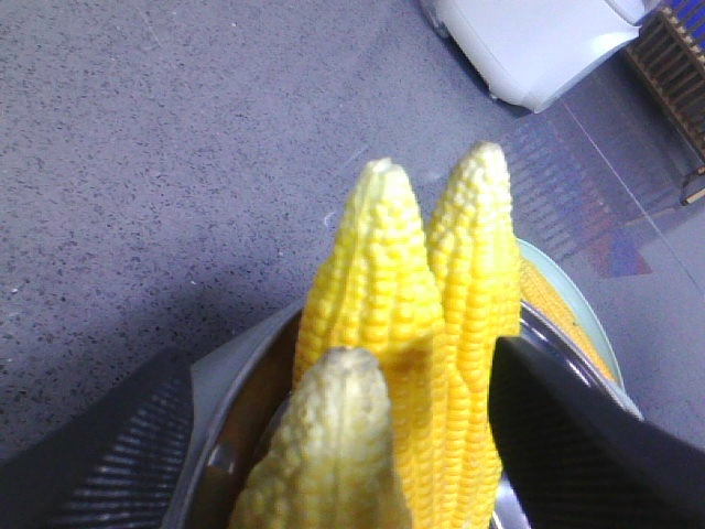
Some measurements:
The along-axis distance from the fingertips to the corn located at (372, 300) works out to 0.021m.
